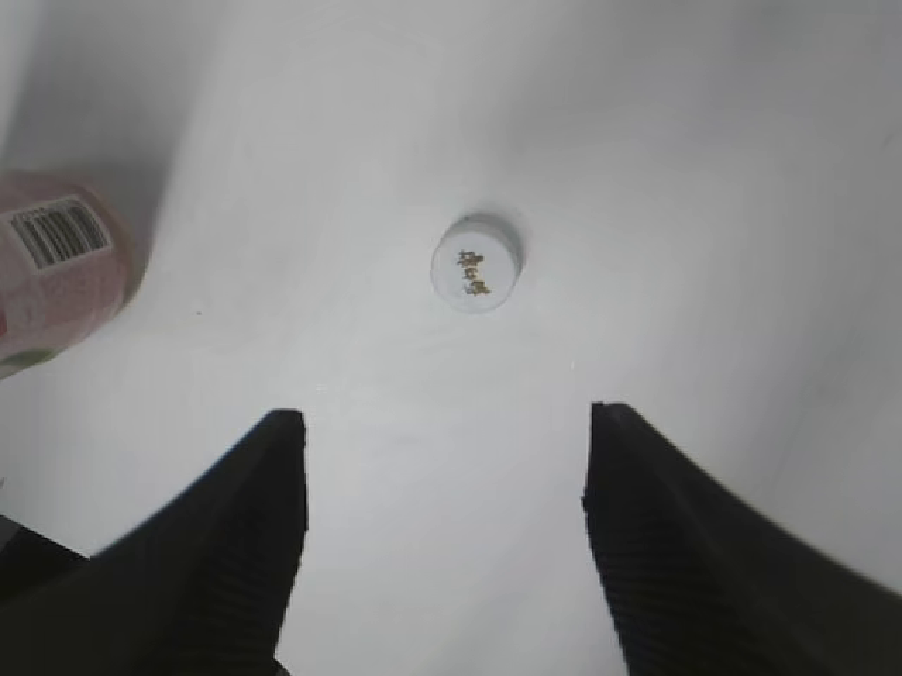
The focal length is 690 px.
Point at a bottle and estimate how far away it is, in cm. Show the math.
Pixel: (66, 249)
Endpoints: (69, 182), (69, 347)
Size in the image = 347 - 182 = 165 px
Real size: about 5.6 cm
Depth = focal length * real size / size in the image = 690 * 5.6 / 165 = 23.4 cm
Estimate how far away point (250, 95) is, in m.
0.230
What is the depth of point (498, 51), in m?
0.215
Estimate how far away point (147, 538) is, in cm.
7.9
